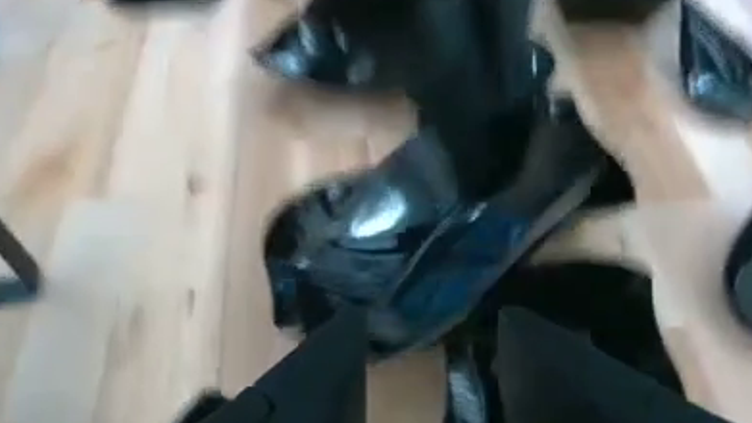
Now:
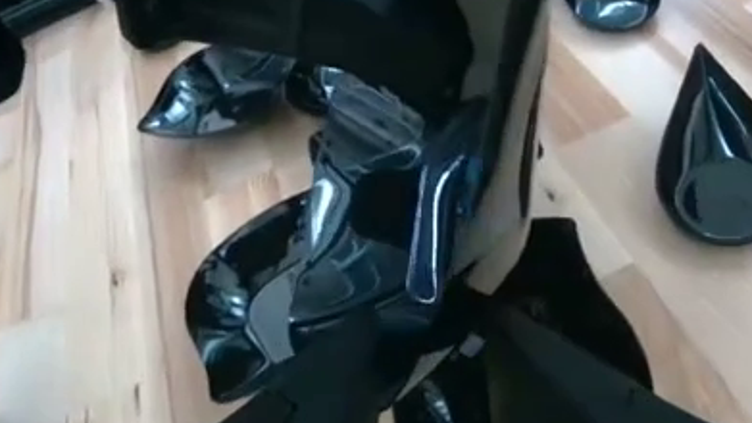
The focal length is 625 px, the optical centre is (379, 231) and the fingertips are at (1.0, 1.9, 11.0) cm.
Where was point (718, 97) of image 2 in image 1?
out of view
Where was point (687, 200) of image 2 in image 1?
[747, 288]
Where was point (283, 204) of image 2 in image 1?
[370, 172]
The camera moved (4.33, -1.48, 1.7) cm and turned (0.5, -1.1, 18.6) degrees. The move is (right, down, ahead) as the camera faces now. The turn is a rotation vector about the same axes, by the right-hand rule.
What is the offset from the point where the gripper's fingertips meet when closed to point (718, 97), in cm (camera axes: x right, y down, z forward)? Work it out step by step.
In image 1: out of view, so can't triangulate
Depth ≈ 26.8 cm
Right of the camera ≈ 14.7 cm
Down from the camera ≈ -5.8 cm
Offset = (right, down, depth) - fingertips = (14.7, -5.8, 26.8) - (1.0, 1.9, 11.0) = (13.7, -7.7, 15.8) cm
Would closing now pinch that exact spot? no
